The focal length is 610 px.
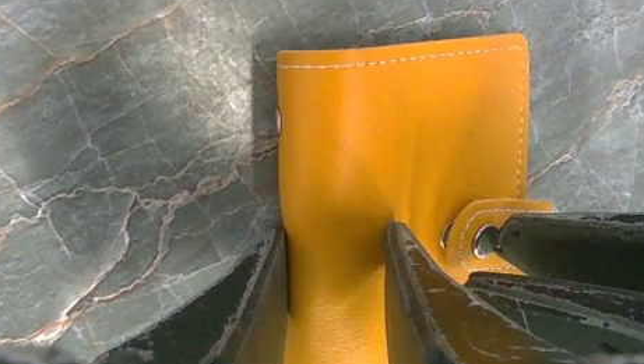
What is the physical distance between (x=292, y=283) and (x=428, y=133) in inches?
1.92

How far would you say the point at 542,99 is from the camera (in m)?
0.180

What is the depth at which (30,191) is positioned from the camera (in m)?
0.127

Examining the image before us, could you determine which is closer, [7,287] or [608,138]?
[7,287]

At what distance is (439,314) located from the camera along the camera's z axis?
0.089 meters

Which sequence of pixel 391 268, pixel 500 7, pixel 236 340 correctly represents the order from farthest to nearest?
pixel 500 7 → pixel 391 268 → pixel 236 340

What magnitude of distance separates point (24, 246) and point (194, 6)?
62mm

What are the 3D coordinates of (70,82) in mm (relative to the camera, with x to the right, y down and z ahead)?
(-51, -20, 125)

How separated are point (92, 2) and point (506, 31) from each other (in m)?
0.109

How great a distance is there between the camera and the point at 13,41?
0.389 feet

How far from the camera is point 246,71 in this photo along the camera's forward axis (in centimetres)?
13.9

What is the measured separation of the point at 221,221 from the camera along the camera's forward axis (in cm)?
14.6

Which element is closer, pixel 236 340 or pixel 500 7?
pixel 236 340

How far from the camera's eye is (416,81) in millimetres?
141

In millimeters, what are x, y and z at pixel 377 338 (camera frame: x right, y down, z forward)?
(14, 39, 153)

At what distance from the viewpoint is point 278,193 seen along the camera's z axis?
151mm

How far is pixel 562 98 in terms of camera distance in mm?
183

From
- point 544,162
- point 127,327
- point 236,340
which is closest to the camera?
point 236,340

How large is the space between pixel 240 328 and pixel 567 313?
0.073 m

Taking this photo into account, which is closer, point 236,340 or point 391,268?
point 236,340

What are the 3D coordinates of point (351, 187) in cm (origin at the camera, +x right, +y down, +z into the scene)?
(0.7, 0.1, 13.8)

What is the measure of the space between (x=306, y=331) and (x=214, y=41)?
2.81 inches

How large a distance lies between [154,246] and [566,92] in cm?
12.9
